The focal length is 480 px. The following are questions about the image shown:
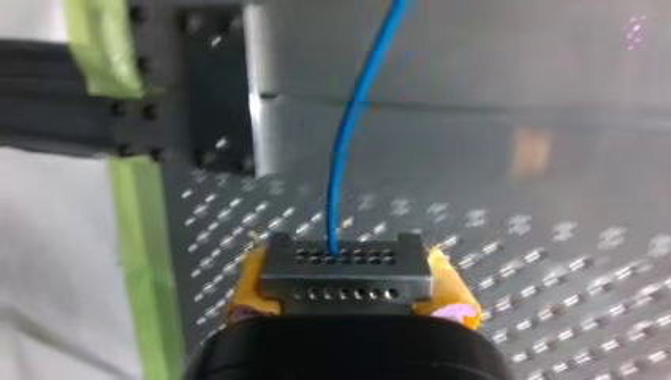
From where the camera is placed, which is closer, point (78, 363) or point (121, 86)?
point (121, 86)

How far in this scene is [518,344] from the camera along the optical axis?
10.04 inches

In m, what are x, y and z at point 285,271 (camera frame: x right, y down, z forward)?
(-0.012, 0.016, 0.112)

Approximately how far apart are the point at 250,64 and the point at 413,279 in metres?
0.197

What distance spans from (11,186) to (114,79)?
18.1 cm

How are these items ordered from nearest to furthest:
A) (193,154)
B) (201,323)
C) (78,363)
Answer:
(193,154) → (201,323) → (78,363)

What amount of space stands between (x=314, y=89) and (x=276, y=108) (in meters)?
0.028

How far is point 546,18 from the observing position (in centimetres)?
20.4

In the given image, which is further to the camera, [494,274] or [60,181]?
[60,181]

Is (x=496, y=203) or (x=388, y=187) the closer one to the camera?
(x=496, y=203)

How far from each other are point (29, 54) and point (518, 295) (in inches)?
14.60

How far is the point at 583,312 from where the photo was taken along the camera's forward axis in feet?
0.771

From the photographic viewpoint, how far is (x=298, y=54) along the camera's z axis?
0.258m

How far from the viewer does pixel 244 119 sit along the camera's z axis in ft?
0.922

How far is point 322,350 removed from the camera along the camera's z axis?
0.250 ft

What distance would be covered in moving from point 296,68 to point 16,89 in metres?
0.261

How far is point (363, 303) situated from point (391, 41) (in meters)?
0.162

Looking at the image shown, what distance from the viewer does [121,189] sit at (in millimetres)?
352

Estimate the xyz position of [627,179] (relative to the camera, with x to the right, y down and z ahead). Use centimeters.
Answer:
(12.7, -1.0, 20.9)

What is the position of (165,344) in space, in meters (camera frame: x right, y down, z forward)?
(-0.139, 0.114, 0.386)

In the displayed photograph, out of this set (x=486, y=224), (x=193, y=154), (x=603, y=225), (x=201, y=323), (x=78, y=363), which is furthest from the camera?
(x=78, y=363)

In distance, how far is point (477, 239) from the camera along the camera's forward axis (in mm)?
247

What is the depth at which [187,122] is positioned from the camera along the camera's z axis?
0.303 metres
